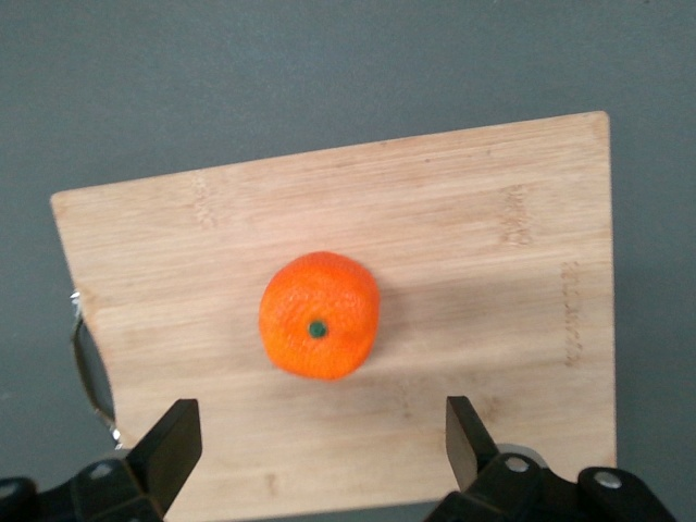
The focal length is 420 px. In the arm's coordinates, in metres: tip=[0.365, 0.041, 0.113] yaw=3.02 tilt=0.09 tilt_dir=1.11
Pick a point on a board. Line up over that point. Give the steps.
Board: at (480, 227)
Going straight down, the gripper lands at: (333, 371)
Gap right in the picture ≈ 0.086 m
Gap up in the picture ≈ 0.067 m
Picture right, in the arm's axes = (cos(yaw), sin(yaw)) = (cos(3.02), sin(3.02)) = (-0.993, 0.121)
Picture up, in the arm's axes = (-sin(yaw), cos(yaw)) = (-0.121, -0.993)
Move = gap right · picture right + gap up · picture up = 0.086 · (-0.993, 0.121) + 0.067 · (-0.121, -0.993) = (-0.094, -0.056) m
New position = tip + move = (0.365, 0.041) + (-0.094, -0.056) = (0.271, -0.015) m
Distance to move = √((-0.094)² + (-0.056)²) = 0.109 m
Lined up before the move (within 0.02 m)? 0.109 ≥ 0.02, so no
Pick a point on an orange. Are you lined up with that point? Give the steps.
Orange: at (320, 303)
Going straight down, the gripper lands at: (333, 371)
Gap right in the picture ≈ -0.005 m
Gap up in the picture ≈ 0.036 m
Picture right, in the arm's axes = (cos(yaw), sin(yaw)) = (cos(3.02), sin(3.02)) = (-0.993, 0.121)
Picture up, in the arm's axes = (-sin(yaw), cos(yaw)) = (-0.121, -0.993)
Move = gap right · picture right + gap up · picture up = -0.005 · (-0.993, 0.121) + 0.036 · (-0.121, -0.993) = (0.001, -0.036) m
New position = tip + move = (0.365, 0.041) + (0.001, -0.036) = (0.366, 0.005) m
Distance to move = √(0.001² + (-0.036)²) = 0.036 m
Lined up (within 0.02 m)? 0.036 ≥ 0.02, so no
